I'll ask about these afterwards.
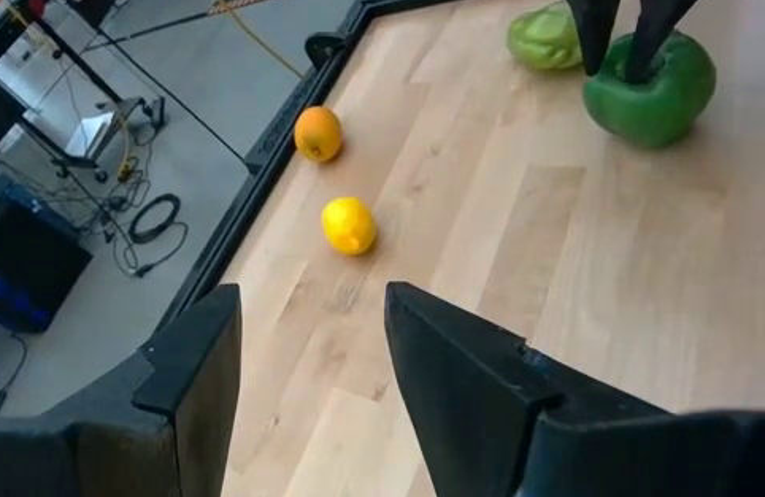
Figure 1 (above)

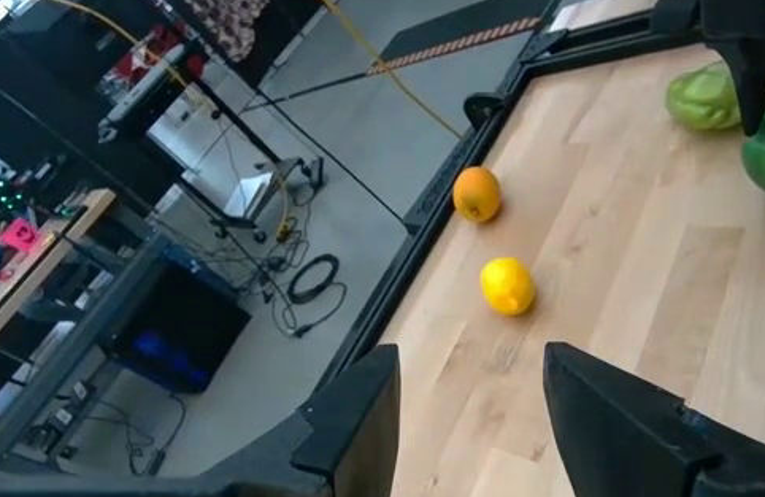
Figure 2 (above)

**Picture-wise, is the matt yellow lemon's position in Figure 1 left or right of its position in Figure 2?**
left

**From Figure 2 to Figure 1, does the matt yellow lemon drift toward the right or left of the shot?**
left

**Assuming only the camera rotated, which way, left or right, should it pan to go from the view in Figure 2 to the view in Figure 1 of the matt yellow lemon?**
right

